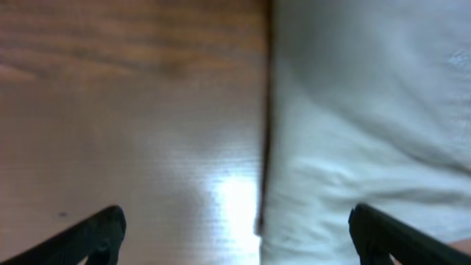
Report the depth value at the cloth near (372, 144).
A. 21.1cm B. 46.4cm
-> A
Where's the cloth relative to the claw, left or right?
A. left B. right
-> B
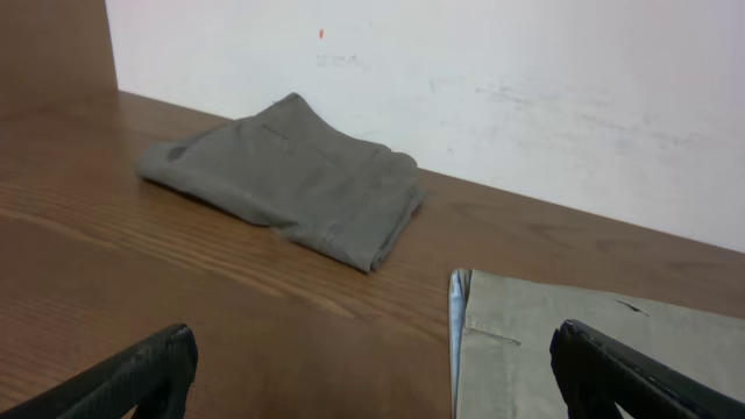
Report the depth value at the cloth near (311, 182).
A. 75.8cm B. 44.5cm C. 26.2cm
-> B
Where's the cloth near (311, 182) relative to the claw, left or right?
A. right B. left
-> B
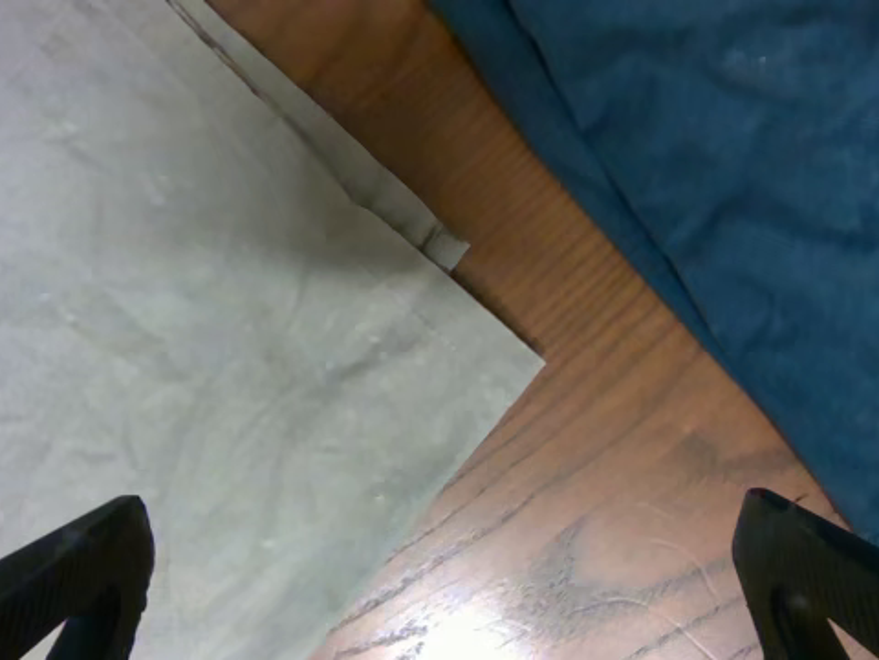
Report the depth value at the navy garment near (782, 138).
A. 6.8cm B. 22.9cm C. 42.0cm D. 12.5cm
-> B
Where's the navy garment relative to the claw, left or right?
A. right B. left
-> A
